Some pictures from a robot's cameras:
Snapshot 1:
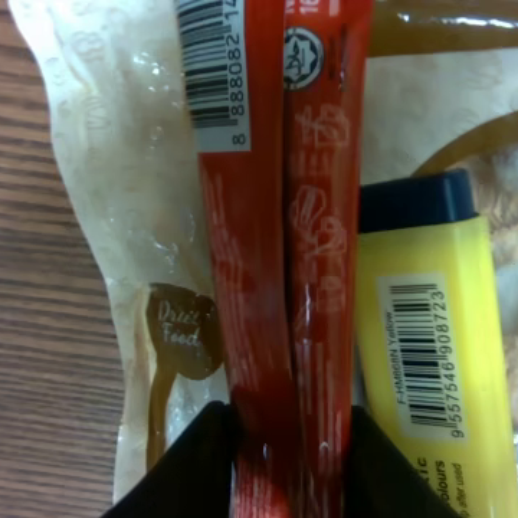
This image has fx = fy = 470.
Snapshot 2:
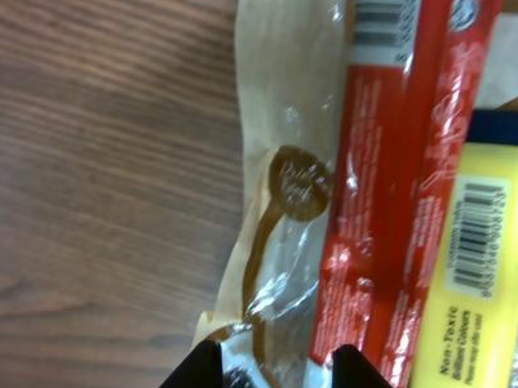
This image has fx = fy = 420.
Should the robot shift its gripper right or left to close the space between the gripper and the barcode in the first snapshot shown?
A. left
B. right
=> B
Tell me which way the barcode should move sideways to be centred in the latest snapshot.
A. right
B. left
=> B
